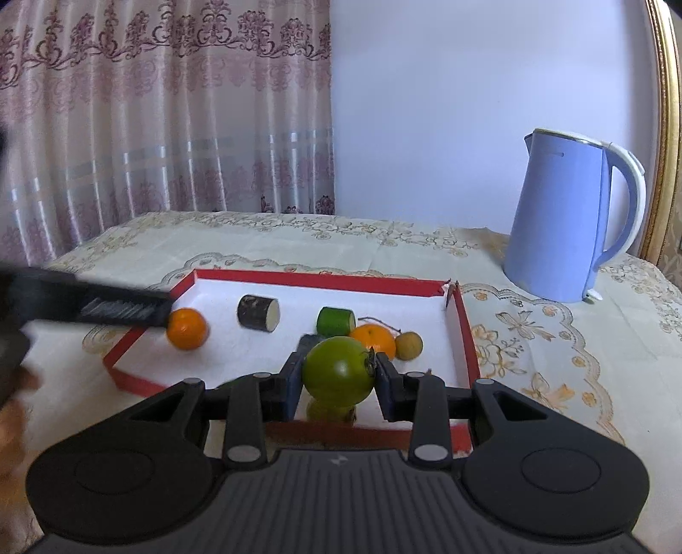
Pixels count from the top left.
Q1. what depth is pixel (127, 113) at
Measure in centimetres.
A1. Roughly 71.3 centimetres.

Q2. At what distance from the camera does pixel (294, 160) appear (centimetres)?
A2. The camera is 122.8 centimetres from pixel (294, 160).

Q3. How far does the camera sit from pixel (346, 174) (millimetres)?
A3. Depth: 1299 millimetres.

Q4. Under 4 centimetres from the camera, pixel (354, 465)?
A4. No.

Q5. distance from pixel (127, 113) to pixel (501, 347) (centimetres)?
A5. About 108.7 centimetres, straight-line.

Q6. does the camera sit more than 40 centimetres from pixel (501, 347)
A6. No.

